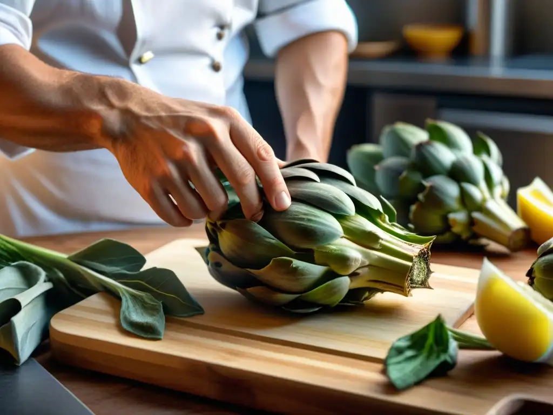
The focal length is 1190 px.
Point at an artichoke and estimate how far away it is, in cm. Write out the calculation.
Location: (317, 245)
Endpoints: (199, 248), (430, 247)
Span in the image = √((430 − 199)² + (248 − 247)²) = 231 px
Physical span ≈ 16.0 cm
Distance = focal length × physical span / span in the image = 1190 × 16.0 / 231 = 82.4 cm
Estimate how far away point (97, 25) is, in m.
1.084
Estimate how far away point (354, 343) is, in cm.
78.0
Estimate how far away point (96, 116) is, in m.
0.850
